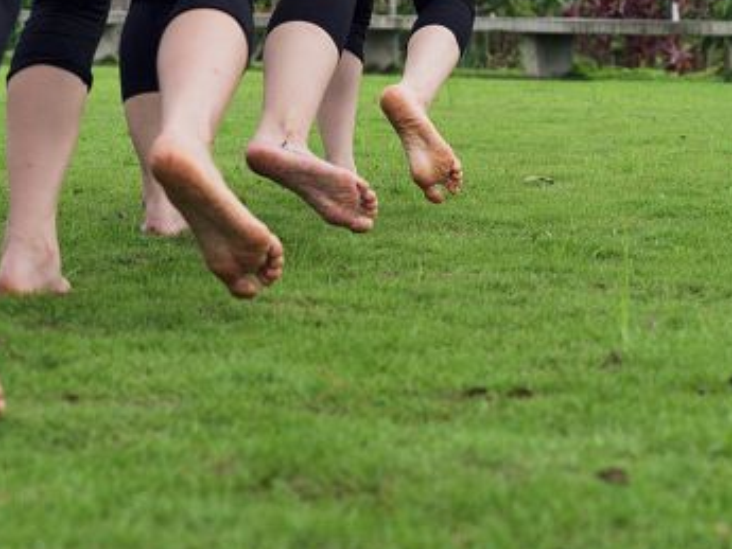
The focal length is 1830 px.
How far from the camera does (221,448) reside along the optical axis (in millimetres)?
2288

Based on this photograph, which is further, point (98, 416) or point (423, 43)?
point (423, 43)

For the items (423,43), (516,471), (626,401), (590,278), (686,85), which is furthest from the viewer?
(686,85)

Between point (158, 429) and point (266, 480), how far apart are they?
0.30m

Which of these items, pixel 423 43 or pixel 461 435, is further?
pixel 423 43

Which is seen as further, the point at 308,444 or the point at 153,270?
the point at 153,270

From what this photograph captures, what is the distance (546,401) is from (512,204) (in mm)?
2579

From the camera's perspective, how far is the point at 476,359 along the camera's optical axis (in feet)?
9.40

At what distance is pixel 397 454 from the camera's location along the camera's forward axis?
7.36ft

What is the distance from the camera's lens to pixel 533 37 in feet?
52.9

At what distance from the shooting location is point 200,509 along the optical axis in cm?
203

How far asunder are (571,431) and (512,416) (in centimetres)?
10

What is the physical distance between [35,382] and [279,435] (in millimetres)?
498

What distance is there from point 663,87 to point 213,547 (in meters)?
11.7

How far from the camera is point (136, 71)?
4.16 m

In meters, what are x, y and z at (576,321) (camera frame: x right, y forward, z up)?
(0.37, 3.22, -0.08)

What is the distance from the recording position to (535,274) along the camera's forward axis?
379 cm

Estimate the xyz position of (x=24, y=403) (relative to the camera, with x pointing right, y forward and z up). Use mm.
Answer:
(-472, 2533, -179)

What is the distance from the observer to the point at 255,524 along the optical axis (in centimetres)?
198

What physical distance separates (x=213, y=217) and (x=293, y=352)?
263 millimetres

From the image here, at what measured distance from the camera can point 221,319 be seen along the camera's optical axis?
127 inches

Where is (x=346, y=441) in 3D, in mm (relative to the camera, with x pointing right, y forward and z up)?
(-24, 2300, -211)

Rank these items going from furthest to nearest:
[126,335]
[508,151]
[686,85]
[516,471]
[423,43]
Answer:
[686,85] → [508,151] → [423,43] → [126,335] → [516,471]
